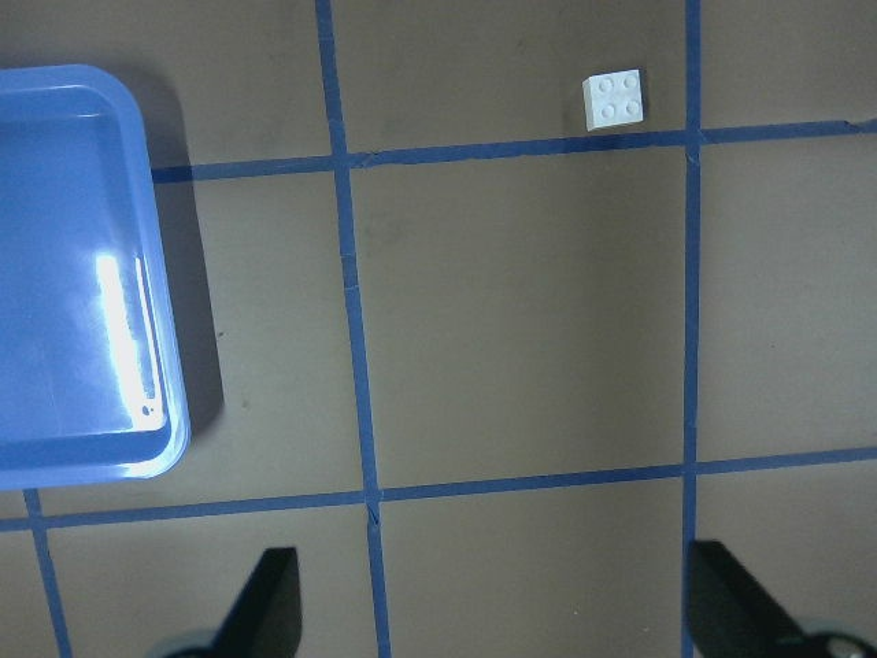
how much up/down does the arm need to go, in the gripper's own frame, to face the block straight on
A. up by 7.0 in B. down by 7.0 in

A. up by 7.0 in

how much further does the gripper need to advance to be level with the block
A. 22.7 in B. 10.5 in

B. 10.5 in

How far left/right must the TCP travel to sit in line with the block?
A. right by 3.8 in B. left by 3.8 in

A. right by 3.8 in

